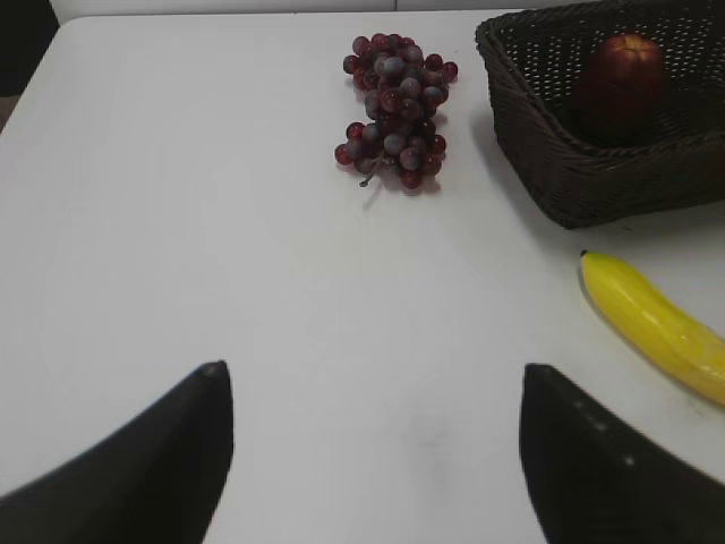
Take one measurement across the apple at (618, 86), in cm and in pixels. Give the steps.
True span ≈ 6.7 cm
Opposite edges: (586, 67), (655, 108)
Span in pixels = √((655 - 586)² + (108 - 67)²) = 80 px
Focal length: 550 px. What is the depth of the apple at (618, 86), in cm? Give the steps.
Distance from the camera = focal length × true span / span in pixels = 550 × 6.7 / 80 = 46.1 cm
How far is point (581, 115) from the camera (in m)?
0.516
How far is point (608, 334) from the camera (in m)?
0.404
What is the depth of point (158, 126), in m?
0.519
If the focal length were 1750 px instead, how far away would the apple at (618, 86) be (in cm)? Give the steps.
Distance from the camera = focal length × true span / span in pixels = 1750 × 6.7 / 80 = 146.6 cm
